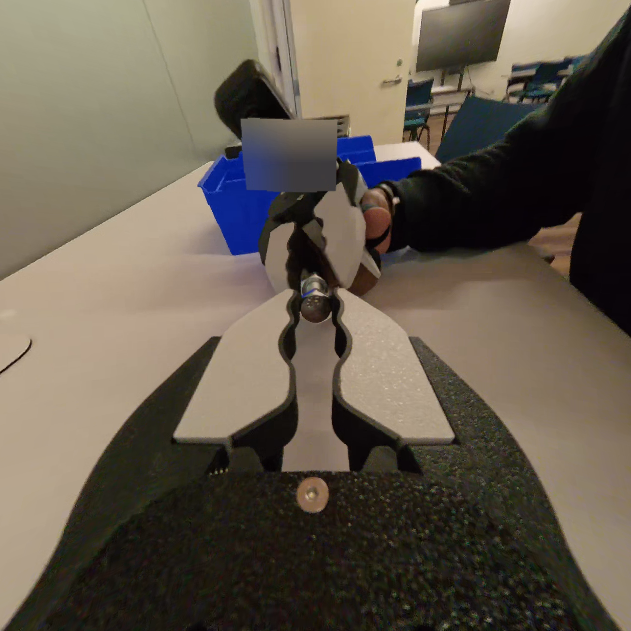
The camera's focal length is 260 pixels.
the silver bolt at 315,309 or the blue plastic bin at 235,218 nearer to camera silver bolt
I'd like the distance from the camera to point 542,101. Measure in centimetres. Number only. 372.9
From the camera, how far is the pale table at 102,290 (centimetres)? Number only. 34.9
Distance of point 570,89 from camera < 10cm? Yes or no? no
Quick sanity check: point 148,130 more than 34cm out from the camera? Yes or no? yes
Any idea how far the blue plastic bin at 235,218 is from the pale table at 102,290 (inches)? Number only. 7.8
